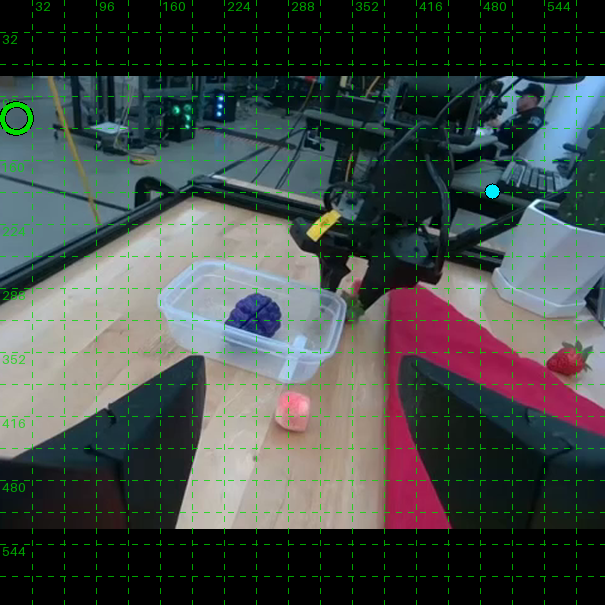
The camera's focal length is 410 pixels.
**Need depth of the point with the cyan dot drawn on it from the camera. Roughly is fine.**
106 cm.

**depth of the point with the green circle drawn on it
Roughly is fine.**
424 cm.

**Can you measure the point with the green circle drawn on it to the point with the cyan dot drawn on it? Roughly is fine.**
516 cm.

